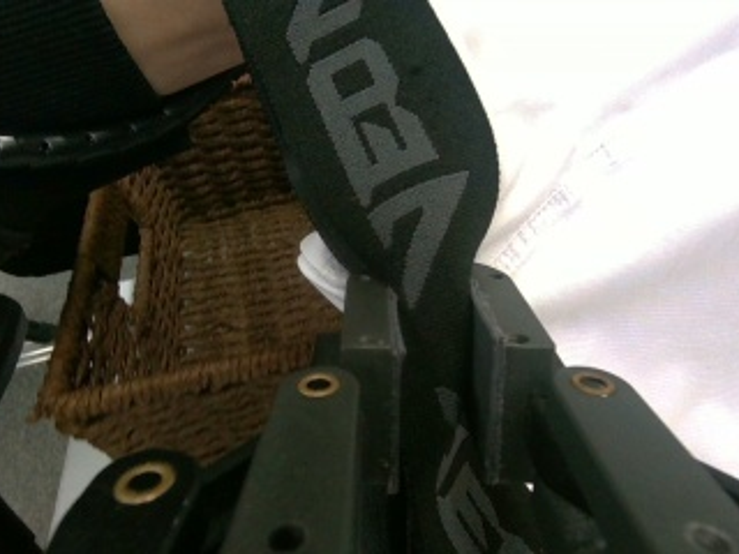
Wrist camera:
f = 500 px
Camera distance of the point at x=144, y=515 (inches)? 2.0 in
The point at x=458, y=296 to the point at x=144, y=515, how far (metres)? 0.052 m
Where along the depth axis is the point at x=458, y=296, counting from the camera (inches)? 3.2 in
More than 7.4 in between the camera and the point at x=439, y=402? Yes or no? No
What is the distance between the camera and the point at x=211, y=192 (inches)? 17.1 in
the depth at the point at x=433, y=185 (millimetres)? 81 mm
